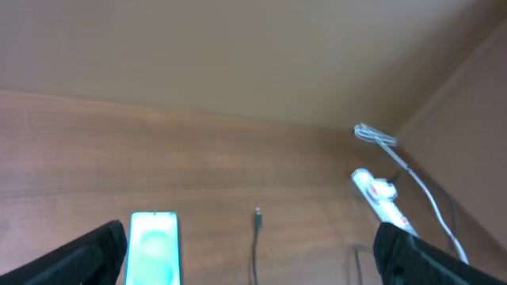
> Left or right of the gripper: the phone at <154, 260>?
Left.
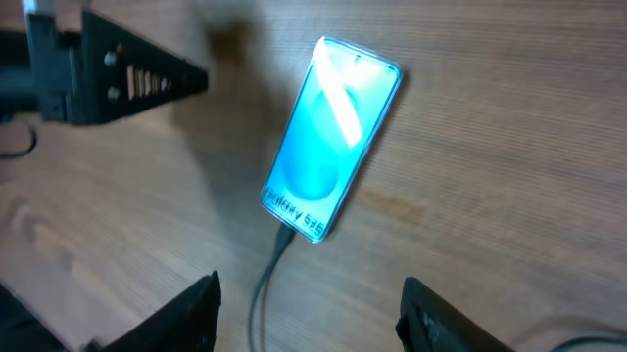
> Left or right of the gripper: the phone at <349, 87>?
Right.
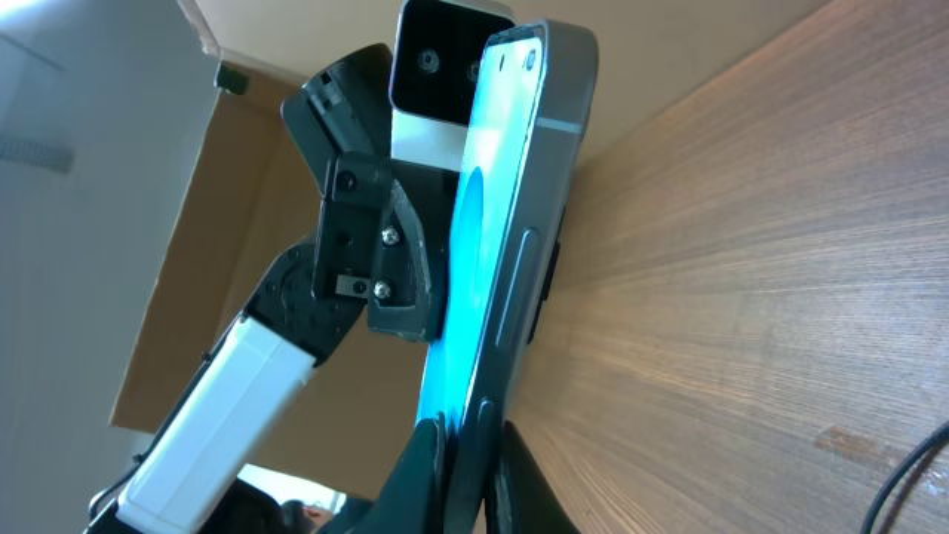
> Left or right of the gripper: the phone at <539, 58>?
Right.
